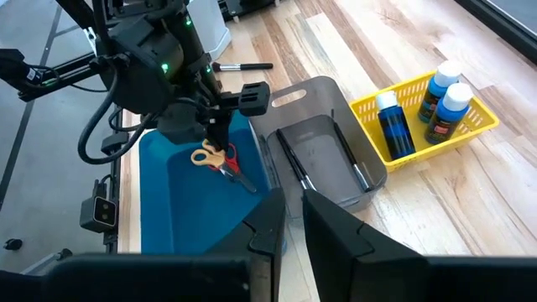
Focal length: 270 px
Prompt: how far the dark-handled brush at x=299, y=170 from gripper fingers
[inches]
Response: 12.4 inches

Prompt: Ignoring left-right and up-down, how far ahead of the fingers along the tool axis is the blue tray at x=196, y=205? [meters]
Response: 0.289 meters

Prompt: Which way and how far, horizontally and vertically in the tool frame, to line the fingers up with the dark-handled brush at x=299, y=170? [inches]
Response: right by 1.4 inches / down by 4.7 inches

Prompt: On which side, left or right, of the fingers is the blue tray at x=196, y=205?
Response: left

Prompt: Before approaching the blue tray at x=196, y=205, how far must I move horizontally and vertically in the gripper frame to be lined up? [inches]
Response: left by 5.0 inches / down by 7.1 inches

